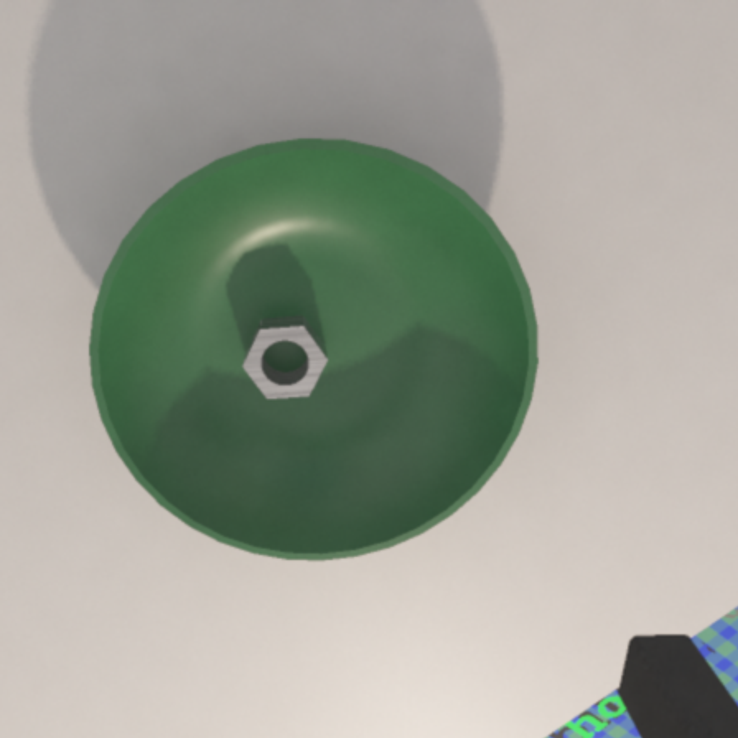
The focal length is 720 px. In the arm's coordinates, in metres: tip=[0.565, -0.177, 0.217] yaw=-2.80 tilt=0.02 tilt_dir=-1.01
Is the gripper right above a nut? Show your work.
Nut: at (279, 379)
Spot straight below the gripper: (299, 342)
Offset right in the image ≈ -0.007 m
Offset up in the image ≈ -0.011 m
Image right, in the arm's axes = (cos(yaw), sin(yaw)) = (cos(-2.80), sin(-2.80)) = (-0.942, -0.335)
Image up, in the arm's axes = (-sin(yaw), cos(yaw)) = (0.335, -0.942)
Move = offset right * image right + offset up * image up = -0.007 * (-0.942, -0.335) + (-0.011) * (0.335, -0.942) = (0.003, 0.013) m
New position = tip + move = (0.565, -0.177) + (0.003, 0.013) = (0.568, -0.164) m
Length of the move = sqrt(0.003^2 + 0.013^2) = 0.013 m
Lined up (within 0.02 m)? 0.013 < 0.02, so yes
